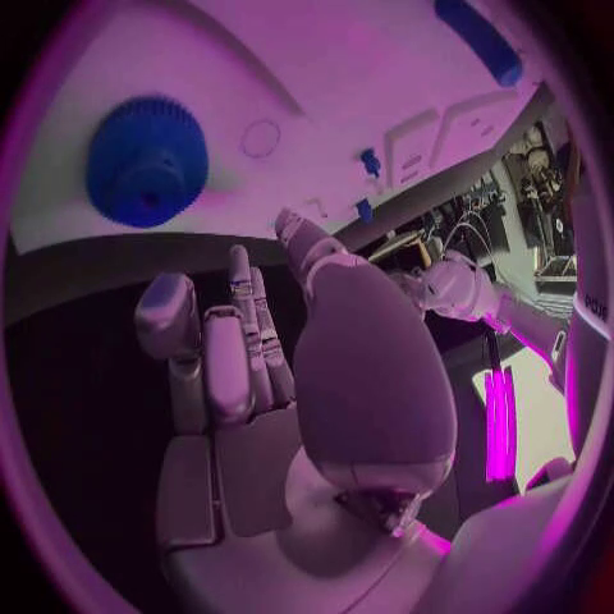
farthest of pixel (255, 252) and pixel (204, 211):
pixel (255, 252)
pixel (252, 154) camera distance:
3.5 inches
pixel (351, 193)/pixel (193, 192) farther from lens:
pixel (351, 193)
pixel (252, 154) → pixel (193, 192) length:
1.7 inches
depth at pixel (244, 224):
6.4 inches
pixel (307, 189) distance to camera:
6.1 inches
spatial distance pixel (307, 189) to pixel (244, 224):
2.7 inches
